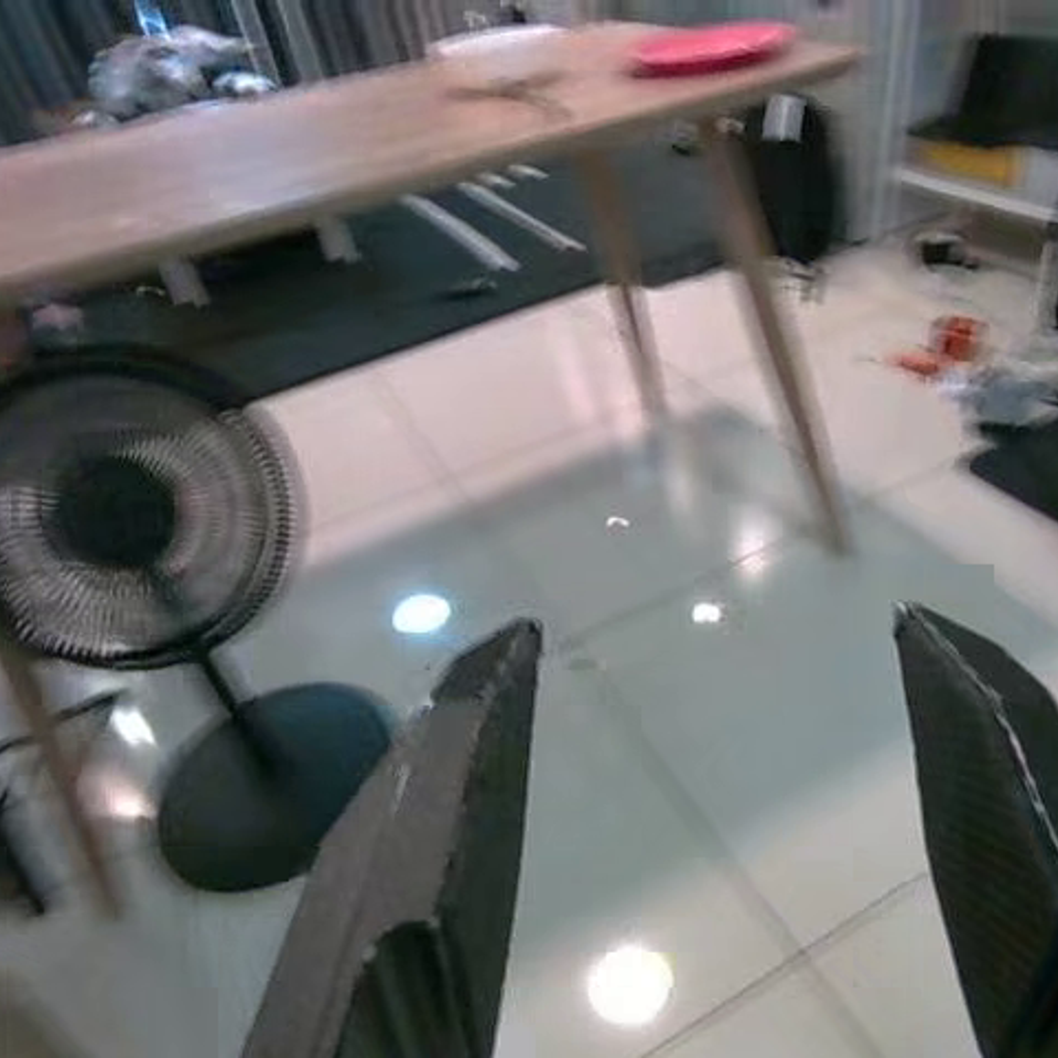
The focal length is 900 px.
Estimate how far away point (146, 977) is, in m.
0.878
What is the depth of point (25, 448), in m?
0.786
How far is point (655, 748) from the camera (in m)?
1.044
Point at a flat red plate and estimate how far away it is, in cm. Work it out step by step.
Location: (708, 45)
Endpoints: (632, 61), (791, 38)
Size in pixels = √((791 − 632)² + (61 − 38)²) = 161 px
Physical size ≈ 16.7 cm
Depth = focal length × physical size / size in pixels = 900 × 16.7 / 161 = 93.4 cm
